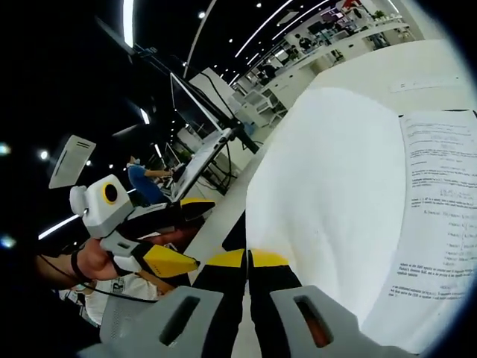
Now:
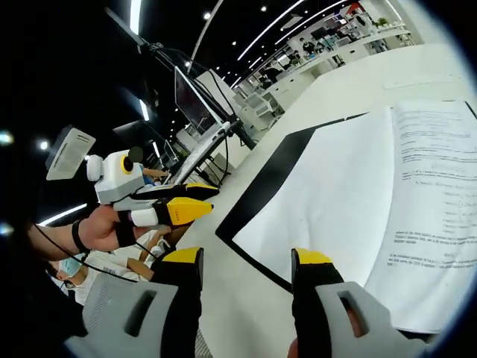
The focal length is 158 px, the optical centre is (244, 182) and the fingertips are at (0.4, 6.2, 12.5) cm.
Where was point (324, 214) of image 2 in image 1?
[334, 230]
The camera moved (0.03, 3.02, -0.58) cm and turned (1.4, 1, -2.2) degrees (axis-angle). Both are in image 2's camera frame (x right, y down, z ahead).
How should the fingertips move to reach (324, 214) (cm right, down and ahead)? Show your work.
Same point in image 1: (334, 230)
Lens distortion: too large to triangulate
Estimated depth ≈ 15.7 cm
Right of the camera ≈ 8.9 cm
Down from the camera ≈ 3.5 cm
From the fingertips = (right, down, depth) - fingertips = (8.9, 3.5, 15.7) - (0.4, 6.2, 12.5) = (8.5, -2.7, 3.2) cm
Between the fingers? no
